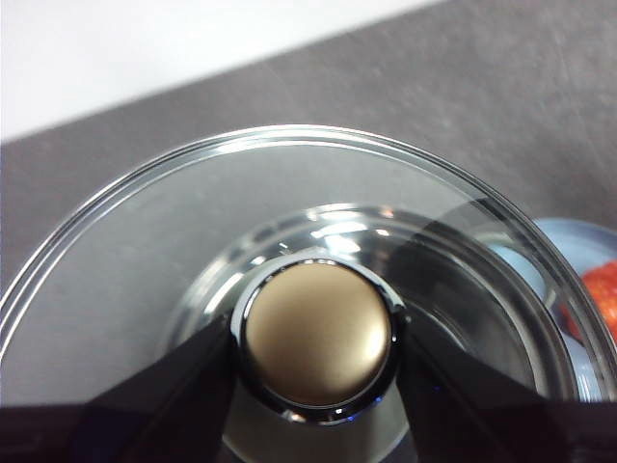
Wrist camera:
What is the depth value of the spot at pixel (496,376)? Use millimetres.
88 mm

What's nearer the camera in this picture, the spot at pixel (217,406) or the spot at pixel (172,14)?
the spot at pixel (217,406)

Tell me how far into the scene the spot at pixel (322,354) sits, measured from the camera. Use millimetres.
104 mm

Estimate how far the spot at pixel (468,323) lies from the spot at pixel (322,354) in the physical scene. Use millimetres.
88 mm

